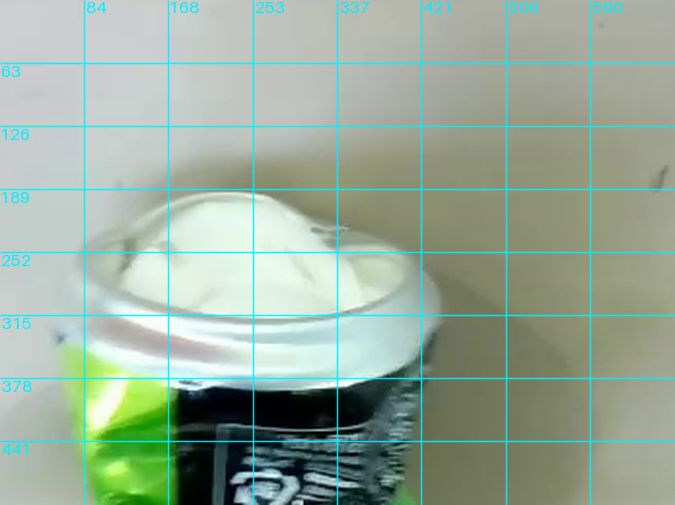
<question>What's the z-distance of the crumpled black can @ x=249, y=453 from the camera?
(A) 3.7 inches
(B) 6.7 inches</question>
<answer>A</answer>
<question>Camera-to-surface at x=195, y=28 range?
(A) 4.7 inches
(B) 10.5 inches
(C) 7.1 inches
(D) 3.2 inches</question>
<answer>A</answer>
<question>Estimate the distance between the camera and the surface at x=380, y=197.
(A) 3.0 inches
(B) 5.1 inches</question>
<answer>B</answer>
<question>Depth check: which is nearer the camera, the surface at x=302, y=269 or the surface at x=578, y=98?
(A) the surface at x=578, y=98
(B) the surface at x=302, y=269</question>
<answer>B</answer>
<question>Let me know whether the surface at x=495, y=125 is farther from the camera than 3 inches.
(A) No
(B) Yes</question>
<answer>B</answer>
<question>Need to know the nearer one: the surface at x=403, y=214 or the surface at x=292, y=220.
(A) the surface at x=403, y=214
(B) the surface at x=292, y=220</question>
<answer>B</answer>
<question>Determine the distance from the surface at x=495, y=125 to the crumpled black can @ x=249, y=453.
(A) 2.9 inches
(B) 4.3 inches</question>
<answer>A</answer>
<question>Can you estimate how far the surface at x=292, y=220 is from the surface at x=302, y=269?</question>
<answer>0.4 inches</answer>
